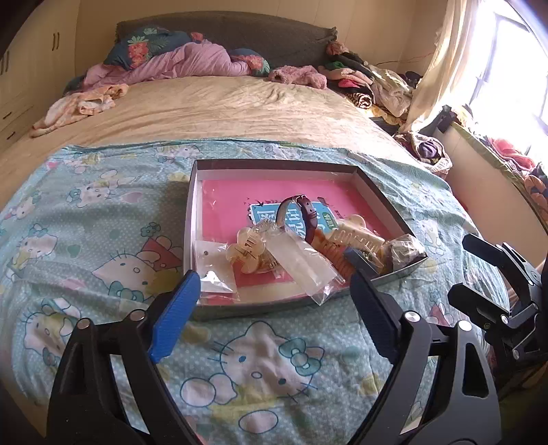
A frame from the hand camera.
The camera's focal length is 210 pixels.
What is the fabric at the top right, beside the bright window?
It is a pale curtain.
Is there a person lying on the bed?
No, nobody is there.
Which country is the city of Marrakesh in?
Morocco
What is the distance between the camera and the flower clip seen at (247, 246)? No need to be exact.
approximately 20 centimeters
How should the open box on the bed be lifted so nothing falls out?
Keep it level, holding opposite sides.
